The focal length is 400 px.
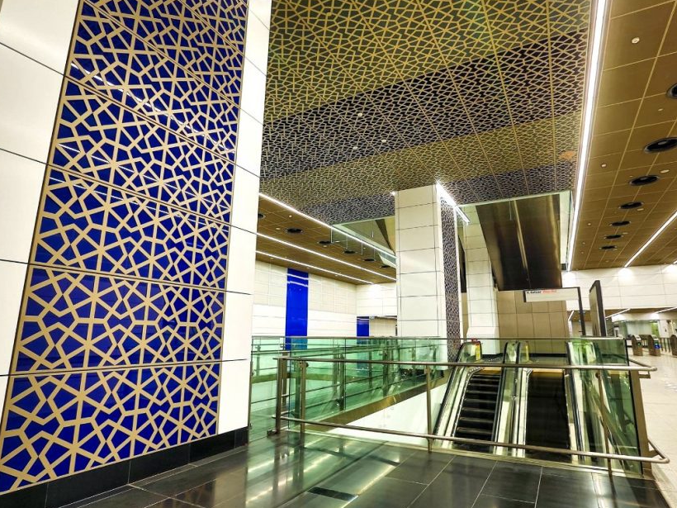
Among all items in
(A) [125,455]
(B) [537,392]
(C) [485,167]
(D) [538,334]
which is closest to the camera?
(A) [125,455]

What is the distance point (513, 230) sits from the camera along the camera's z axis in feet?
44.3

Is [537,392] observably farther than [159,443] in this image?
Yes

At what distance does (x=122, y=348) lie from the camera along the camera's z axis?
2.80m

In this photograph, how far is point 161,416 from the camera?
300 centimetres

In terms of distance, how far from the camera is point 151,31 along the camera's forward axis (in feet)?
10.3

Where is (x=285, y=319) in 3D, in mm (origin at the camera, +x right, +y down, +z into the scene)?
(-2573, 3179, 19533)

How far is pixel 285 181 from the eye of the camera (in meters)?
9.44

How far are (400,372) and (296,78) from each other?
5.02 metres

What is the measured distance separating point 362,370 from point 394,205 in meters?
5.75

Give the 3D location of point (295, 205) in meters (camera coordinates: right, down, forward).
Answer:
(-1.19, -1.37, 11.26)

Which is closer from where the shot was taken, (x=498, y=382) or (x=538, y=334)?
(x=498, y=382)

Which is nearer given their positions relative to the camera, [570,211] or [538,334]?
[570,211]

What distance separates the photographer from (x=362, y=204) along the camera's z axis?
11097 mm

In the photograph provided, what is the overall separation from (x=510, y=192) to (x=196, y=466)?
9385 millimetres

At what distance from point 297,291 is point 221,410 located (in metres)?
17.3

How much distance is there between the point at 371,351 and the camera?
21.7 ft

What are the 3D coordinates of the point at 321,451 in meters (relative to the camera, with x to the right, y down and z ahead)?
(-0.15, 1.76, 3.57)

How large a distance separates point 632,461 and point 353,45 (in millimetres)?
5102

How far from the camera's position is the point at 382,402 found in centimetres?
655

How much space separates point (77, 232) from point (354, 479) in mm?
2512

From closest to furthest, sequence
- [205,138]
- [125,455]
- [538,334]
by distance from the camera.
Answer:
[125,455] < [205,138] < [538,334]

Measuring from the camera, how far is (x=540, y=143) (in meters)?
7.26
